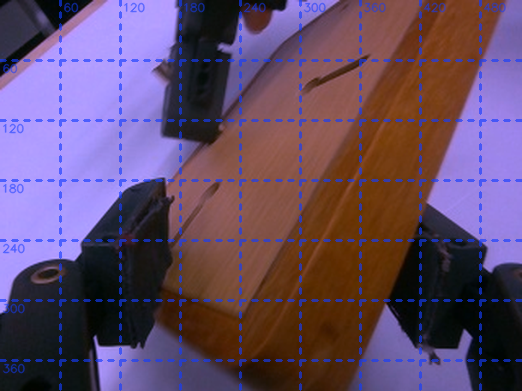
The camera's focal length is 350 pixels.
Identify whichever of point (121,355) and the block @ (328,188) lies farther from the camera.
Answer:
Point (121,355).
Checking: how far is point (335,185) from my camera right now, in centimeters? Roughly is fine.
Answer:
Roughly 7 cm.
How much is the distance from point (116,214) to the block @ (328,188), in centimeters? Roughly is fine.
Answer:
Roughly 5 cm.
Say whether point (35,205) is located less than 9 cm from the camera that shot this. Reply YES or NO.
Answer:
NO.
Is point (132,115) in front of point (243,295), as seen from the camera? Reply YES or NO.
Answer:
NO.
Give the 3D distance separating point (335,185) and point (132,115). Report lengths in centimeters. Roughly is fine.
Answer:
Roughly 20 cm.
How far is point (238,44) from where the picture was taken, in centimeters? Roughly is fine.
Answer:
Roughly 26 cm.
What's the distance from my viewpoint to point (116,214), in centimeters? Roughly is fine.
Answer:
Roughly 8 cm.
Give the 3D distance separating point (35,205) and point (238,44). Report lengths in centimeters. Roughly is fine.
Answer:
Roughly 18 cm.
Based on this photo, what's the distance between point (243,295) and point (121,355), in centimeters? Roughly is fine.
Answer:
Roughly 10 cm.
